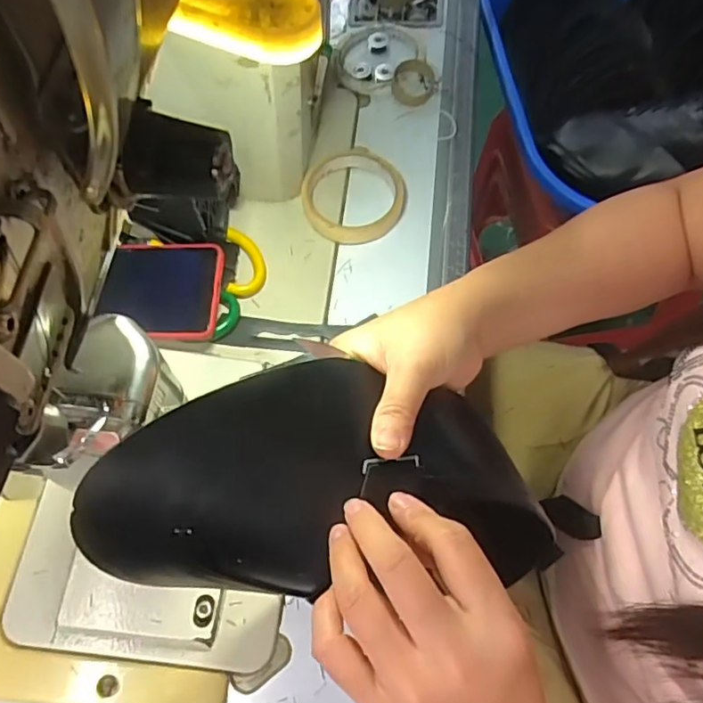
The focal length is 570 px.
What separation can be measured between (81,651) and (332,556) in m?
0.217

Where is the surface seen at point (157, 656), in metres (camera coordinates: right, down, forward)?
(-0.124, 0.195, 0.369)

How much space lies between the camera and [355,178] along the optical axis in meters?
0.538

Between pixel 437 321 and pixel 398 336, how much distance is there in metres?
0.023

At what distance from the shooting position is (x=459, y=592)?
0.757 feet

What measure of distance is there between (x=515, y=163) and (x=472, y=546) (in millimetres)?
1076

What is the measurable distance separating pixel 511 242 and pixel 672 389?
1142 mm

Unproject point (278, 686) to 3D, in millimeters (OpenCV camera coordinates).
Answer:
(-47, 213, 368)

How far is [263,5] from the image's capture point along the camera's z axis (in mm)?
203

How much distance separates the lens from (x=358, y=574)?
242 mm

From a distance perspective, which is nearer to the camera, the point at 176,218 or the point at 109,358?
the point at 109,358

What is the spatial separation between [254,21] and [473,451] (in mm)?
235

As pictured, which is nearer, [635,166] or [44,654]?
[44,654]

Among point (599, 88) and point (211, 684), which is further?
point (599, 88)

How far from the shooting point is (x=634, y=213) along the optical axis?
383 mm

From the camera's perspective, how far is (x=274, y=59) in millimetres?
206

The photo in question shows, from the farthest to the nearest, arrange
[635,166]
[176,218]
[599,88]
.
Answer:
[599,88]
[635,166]
[176,218]

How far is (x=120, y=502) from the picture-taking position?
0.261 metres

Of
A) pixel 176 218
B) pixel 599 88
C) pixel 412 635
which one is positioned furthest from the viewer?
pixel 599 88

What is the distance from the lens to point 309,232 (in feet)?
1.651

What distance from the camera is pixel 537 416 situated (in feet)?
1.825

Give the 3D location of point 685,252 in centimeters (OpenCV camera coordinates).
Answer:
(22.9, -6.8, 39.1)

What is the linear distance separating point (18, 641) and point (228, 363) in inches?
8.89
